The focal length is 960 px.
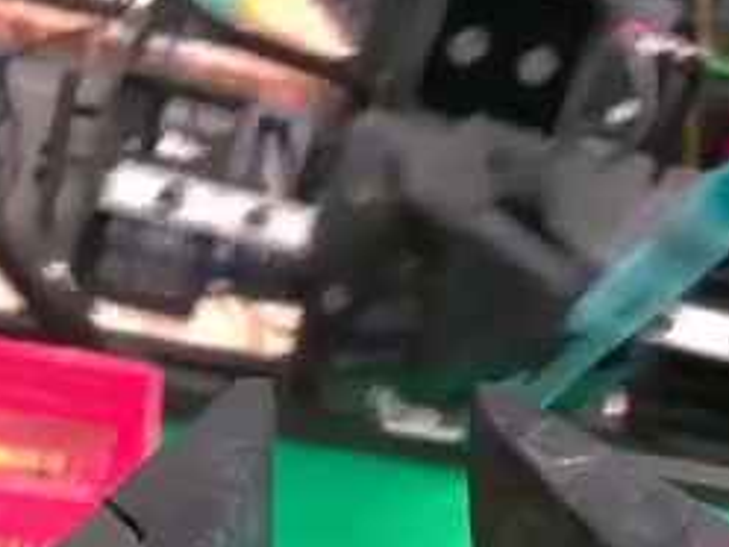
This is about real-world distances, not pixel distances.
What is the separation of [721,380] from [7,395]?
14.64 inches

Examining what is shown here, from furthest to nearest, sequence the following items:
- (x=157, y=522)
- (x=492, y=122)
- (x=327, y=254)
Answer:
1. (x=492, y=122)
2. (x=327, y=254)
3. (x=157, y=522)

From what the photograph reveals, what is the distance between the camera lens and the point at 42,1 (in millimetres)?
1579

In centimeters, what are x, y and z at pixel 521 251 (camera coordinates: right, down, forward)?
(2.6, -0.4, 16.6)

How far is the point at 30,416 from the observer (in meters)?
0.496

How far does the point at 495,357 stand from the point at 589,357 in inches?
0.74

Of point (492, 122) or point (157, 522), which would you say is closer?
point (157, 522)

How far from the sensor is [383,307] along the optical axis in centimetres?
20.3

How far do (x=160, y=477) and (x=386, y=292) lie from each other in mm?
127

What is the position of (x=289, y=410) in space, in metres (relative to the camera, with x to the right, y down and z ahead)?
(-0.047, 0.084, 0.590)

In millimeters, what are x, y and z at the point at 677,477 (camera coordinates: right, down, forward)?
(205, 134, 644)

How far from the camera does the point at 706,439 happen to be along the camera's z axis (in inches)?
9.80

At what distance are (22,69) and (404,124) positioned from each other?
1504mm

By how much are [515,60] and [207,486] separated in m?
0.187

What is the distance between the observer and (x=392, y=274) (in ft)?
0.666

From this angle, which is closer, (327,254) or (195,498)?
(195,498)

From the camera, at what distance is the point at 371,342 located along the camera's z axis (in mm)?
204

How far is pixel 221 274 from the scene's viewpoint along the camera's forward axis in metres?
0.225

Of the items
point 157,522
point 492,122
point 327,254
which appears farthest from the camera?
point 492,122

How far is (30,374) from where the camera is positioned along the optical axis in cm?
48.7

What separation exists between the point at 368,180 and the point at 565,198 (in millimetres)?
43

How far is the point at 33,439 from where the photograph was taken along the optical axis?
0.496 meters
